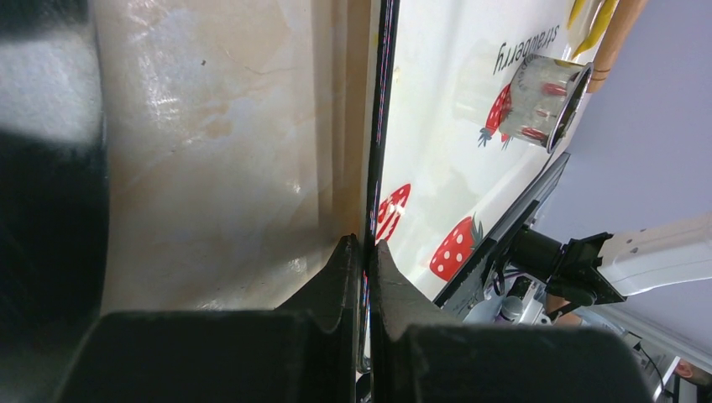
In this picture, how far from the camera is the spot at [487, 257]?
44 centimetres
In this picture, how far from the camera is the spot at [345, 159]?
12 centimetres
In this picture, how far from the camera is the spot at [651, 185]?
67 centimetres
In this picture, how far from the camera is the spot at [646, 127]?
64 centimetres
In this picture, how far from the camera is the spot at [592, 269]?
44 centimetres
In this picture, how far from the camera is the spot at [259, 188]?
10 centimetres
